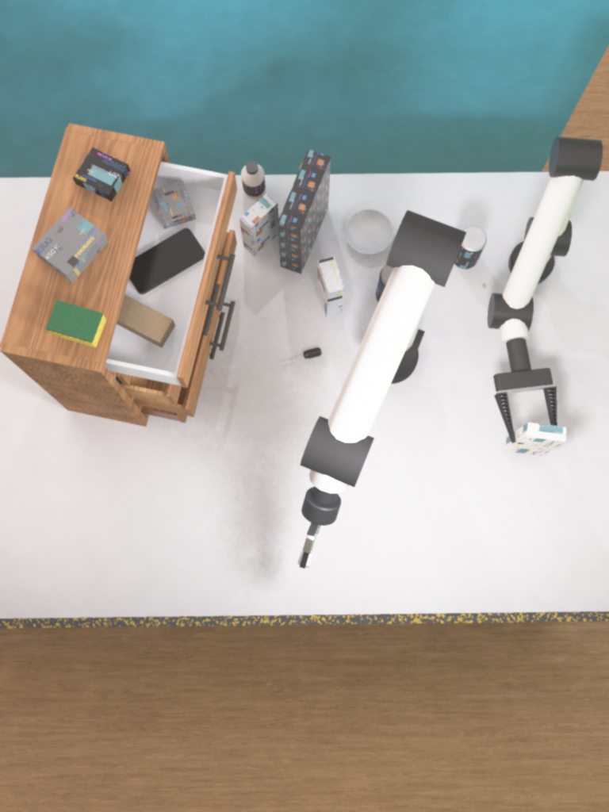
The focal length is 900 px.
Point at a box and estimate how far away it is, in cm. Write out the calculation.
Location: (70, 244)
Endpoints: (50, 267), (89, 223)
Size in the image = sqrt((89 - 50)^2 + (267 - 223)^2) = 59 px
Physical size: about 11.2 cm
Depth = focal length * physical size / size in the image = 900 * 11.2 / 59 = 170.8 cm
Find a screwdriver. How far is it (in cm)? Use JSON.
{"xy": [308, 354], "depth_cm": 219.1}
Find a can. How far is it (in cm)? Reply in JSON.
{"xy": [471, 247], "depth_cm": 214.6}
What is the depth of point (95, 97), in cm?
256.9
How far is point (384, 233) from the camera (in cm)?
227.8
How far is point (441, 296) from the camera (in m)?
2.25
